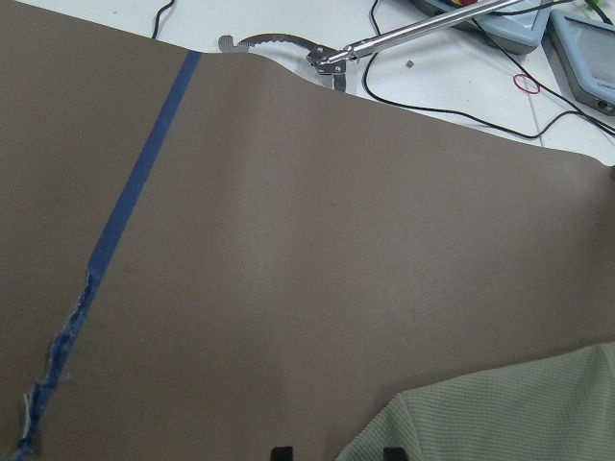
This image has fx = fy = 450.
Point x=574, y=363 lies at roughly 0.269 meters from the camera.
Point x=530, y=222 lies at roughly 0.330 meters from the camera.
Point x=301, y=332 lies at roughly 0.239 meters from the camera.
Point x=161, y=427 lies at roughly 0.198 meters from the camera.
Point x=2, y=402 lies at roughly 0.189 meters from the camera.
